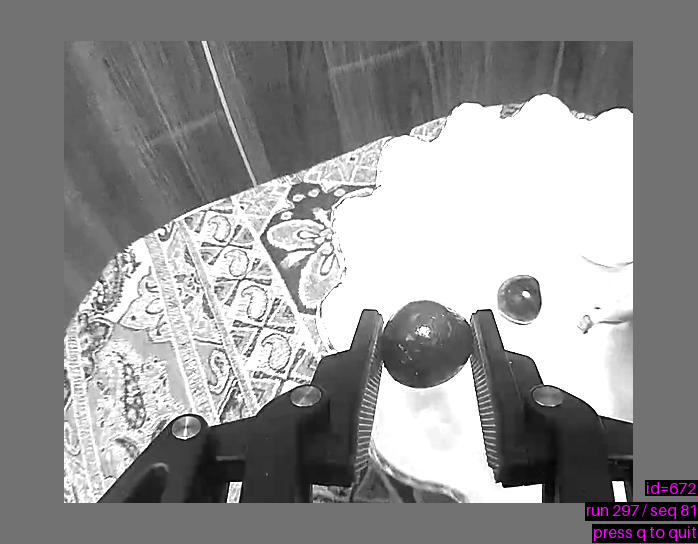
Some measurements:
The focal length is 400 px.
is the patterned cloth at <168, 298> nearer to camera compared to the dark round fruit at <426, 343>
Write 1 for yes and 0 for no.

0

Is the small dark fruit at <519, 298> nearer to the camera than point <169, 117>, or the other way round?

Of point <169, 117> and the small dark fruit at <519, 298>, nearest the camera position is the small dark fruit at <519, 298>.

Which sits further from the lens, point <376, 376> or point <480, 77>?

In this photo, of point <480, 77> and point <376, 376>, the more distant one is point <480, 77>.

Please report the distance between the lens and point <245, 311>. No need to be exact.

The z-distance from the camera to point <245, 311> is 27 centimetres.

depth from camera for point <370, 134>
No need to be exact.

The range from the camera to point <370, 134> is 45 centimetres.

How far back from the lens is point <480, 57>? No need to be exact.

Point <480, 57> sits 41 centimetres from the camera.

